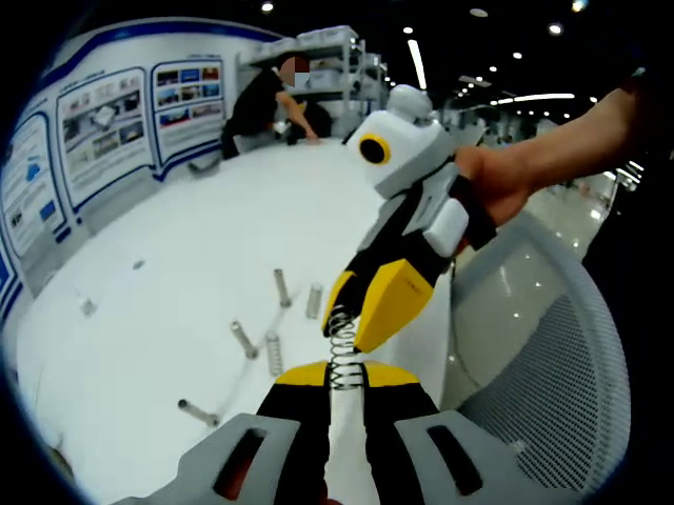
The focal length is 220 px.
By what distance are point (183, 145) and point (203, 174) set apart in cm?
148.4

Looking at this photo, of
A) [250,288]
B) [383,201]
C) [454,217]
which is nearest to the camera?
[454,217]

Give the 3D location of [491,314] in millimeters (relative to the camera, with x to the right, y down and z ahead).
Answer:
(203, 76, 245)

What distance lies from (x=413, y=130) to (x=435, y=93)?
245.45 inches

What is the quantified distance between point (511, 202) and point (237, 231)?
0.475 m

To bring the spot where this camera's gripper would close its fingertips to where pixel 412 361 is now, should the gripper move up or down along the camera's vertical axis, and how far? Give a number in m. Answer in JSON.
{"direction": "down", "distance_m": 0.057}

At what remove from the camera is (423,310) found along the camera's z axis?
278 mm

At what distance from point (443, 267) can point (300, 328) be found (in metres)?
0.192

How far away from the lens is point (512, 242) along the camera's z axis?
233 mm

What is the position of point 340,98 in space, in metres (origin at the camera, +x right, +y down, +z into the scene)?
(0.003, -1.786, 2.045)

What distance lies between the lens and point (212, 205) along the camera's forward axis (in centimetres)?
57.3

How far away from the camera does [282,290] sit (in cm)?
26.8

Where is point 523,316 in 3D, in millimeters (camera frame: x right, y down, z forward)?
(222, 71, 196)

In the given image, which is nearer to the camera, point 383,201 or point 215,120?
point 383,201

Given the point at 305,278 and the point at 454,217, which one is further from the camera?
the point at 305,278

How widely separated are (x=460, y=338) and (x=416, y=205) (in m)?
0.217

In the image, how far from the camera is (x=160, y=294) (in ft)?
0.951

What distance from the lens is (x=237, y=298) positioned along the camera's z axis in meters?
0.295

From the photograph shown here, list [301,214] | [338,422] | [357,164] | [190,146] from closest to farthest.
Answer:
[338,422] → [301,214] → [357,164] → [190,146]

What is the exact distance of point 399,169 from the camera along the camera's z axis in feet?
0.513

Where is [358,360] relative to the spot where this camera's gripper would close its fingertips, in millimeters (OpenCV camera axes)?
(16, 53, 109)

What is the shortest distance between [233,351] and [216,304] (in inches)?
3.48

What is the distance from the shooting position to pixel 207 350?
0.731ft

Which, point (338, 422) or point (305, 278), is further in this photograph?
point (305, 278)

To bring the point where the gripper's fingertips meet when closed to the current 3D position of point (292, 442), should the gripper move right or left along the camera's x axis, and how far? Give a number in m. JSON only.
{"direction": "left", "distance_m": 0.017}

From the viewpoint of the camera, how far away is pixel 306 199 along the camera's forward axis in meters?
0.574

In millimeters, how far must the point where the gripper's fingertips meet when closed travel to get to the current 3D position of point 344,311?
32
